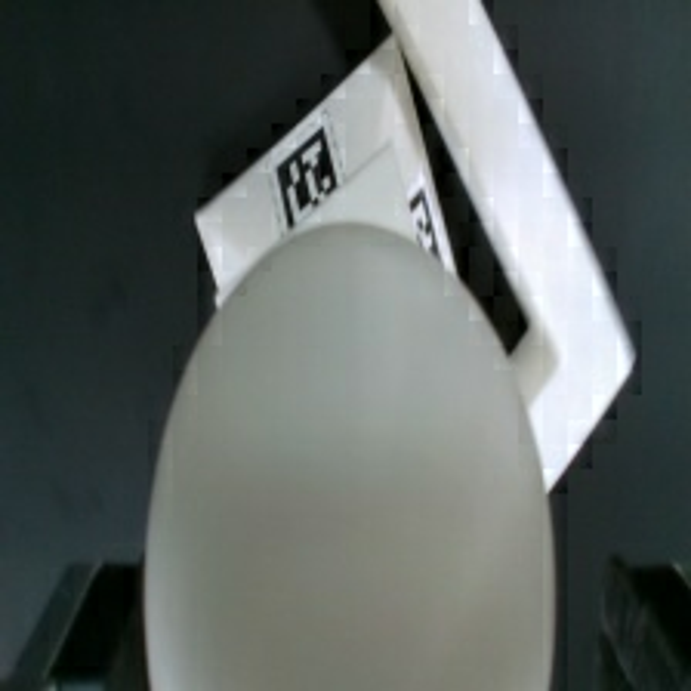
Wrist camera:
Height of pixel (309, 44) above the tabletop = 0.0 centimeters
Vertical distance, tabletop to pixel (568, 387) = 3.1 centimeters
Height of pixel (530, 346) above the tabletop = 2.0 centimeters
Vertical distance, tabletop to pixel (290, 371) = 13.0 centimeters
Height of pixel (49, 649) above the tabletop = 13.4 centimeters
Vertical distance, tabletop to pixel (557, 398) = 3.1 centimeters
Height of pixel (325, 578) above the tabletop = 13.8 centimeters
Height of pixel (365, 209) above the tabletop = 6.0 centimeters
